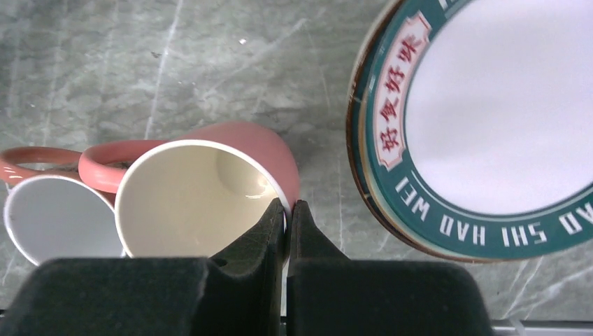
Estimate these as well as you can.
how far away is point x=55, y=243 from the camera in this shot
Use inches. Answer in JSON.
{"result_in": 7.3}
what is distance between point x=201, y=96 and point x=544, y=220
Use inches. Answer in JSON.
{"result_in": 10.2}
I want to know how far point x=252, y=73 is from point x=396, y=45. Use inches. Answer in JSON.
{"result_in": 4.1}
